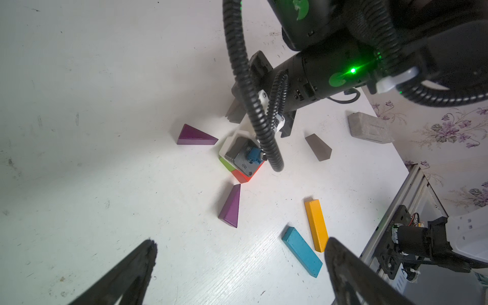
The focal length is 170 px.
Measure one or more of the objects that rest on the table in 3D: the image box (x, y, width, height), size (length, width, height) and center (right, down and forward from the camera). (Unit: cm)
- purple triangular block: [177, 124, 41, 21], [6.0, 2.4, 3.0], [-7.8, -2.4, 28.5] cm

